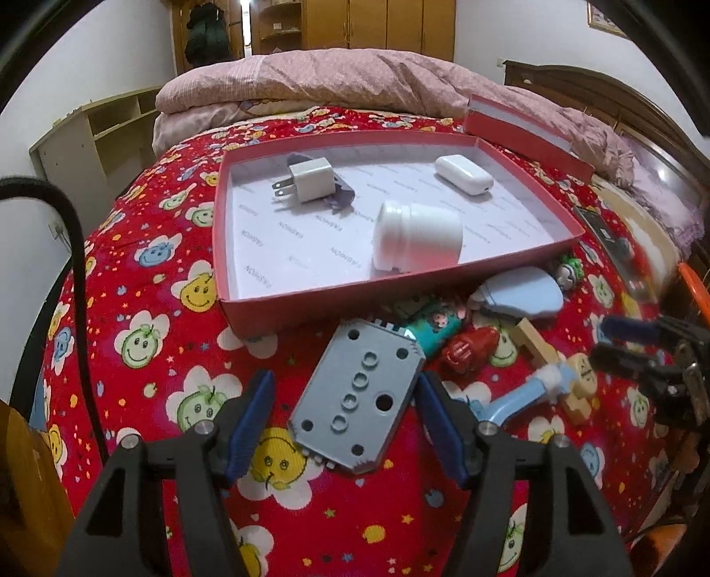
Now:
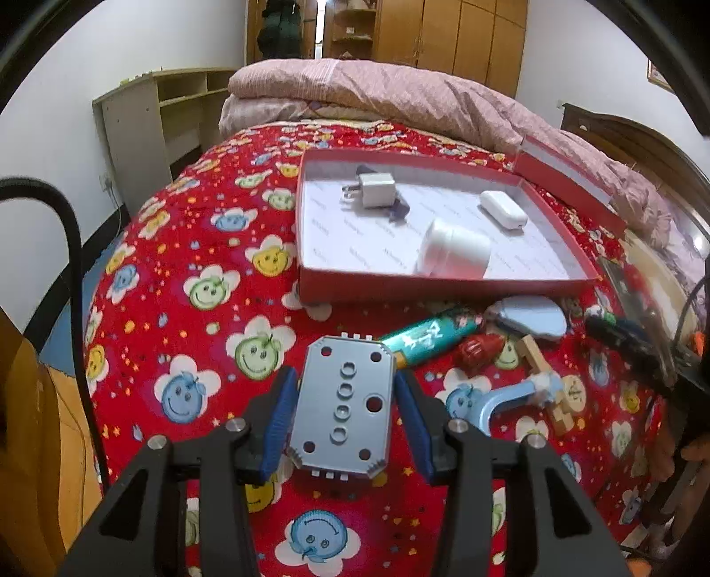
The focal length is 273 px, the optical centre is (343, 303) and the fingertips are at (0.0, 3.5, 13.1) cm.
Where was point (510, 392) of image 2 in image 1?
[517, 398]
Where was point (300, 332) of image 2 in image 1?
[245, 378]
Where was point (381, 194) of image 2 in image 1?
[318, 183]
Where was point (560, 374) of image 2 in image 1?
[566, 355]
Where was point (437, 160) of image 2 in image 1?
[379, 133]
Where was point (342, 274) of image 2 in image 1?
[279, 298]
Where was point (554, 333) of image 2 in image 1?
[551, 309]
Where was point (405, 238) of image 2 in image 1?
[355, 229]
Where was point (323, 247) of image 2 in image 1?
[257, 262]
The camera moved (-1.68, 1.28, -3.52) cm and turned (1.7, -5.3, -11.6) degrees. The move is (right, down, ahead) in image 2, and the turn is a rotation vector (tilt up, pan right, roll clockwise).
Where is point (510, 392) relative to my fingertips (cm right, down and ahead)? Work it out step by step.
In image 1: (517, 398)
Lens distortion: too large to triangulate
Depth ≈ 12.6 cm
Right of the camera ≈ 9.4 cm
Down from the camera ≈ 5.0 cm
From the fingertips = (right, down, depth) - fingertips = (9.4, 5.0, 12.6) - (0.0, 3.5, 13.1) = (9.4, 1.5, -0.5) cm
Is that point where the fingertips would close? no
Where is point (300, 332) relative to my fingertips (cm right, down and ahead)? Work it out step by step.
In image 1: (245, 378)
Lens distortion: too large to triangulate
Depth ≈ 16.0 cm
Right of the camera = (x - centre x) · depth / focal length = (300 - 343) · 16.0 / 273 = -2.5 cm
Down from the camera = (y - centre y) · depth / focal length = (332 - 303) · 16.0 / 273 = 1.7 cm
From the fingertips = (right, down, depth) - fingertips = (-2.5, 1.7, 16.0) - (0.0, 3.5, 13.1) = (-2.5, -1.8, 2.9) cm
Is that point where the fingertips would close? no
